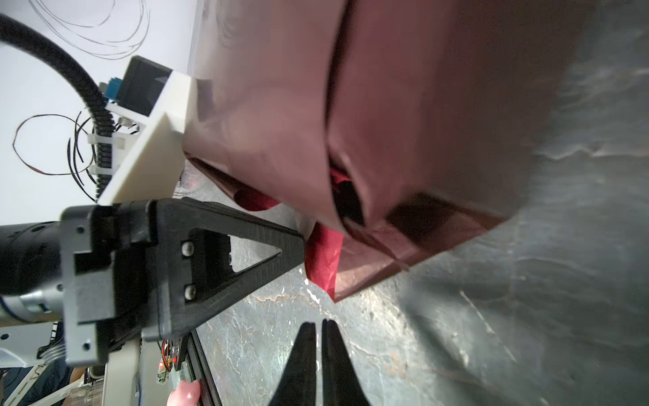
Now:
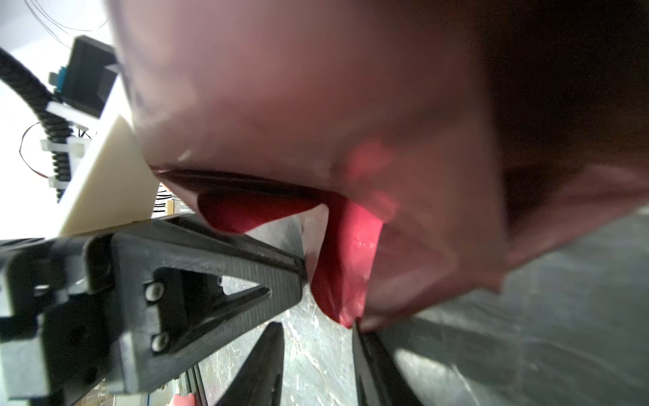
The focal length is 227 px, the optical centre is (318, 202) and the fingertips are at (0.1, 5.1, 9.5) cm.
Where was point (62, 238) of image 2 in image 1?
[123, 202]
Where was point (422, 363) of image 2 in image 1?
[433, 298]
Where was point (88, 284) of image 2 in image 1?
[148, 234]
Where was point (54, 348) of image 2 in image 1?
[119, 281]
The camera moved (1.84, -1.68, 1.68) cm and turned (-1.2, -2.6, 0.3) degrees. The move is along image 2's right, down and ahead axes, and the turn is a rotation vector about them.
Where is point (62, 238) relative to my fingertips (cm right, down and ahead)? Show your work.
Same point in image 1: (123, 202)
Lens distortion: small
Without the rotation = (123, 202) rotated by (1.2, 2.6, -0.3) degrees = (140, 198)
Disparity in x = 140 - 62 = 78 px
Pixels from centre = 140 - 318 = -178 px
Depth = (focal length * move right - pixels from centre * move ahead) / disparity = (227 * 1.84 - (-178) * 1.68) / 78 = (417.68 - (-299.04)) / 78 = 716.72 / 78 = 9.2 cm
Right of the camera = (x - centre x) * depth / focal length = (62 - 318) * 9.2 / 227 = -10.4 cm
Down from the camera = (y - centre y) * depth / focal length = (238 - 202) * 9.2 / 227 = 1.5 cm
From the fingertips = (right, down, depth) - fingertips = (-10.4, 1.5, 9.2) - (0.1, 5.1, 9.5) = (-10.5, -3.6, -0.3) cm
Between the fingers? no
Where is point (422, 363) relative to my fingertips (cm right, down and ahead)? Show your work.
Same point in image 1: (433, 298)
Lens distortion: small
Without the rotation = (433, 298) rotated by (1.2, 2.6, -0.3) degrees = (446, 294)
Disparity in y = 294 - 363 = -69 px
Pixels from centre = 294 - 202 = 92 px
Depth = (focal length * move down - pixels from centre * move ahead) / disparity = (227 * (-1.68) - 92 * 1.68) / (-69) = (-381.36 - 154.56) / (-69) = -535.92 / (-69) = 7.8 cm
Right of the camera: about 3.6 cm
Down from the camera: about 5.2 cm
From the fingertips = (right, down, depth) - fingertips = (3.6, 5.2, 7.8) - (0.1, 5.1, 9.5) = (3.5, 0.1, -1.7) cm
Between the fingers? maybe
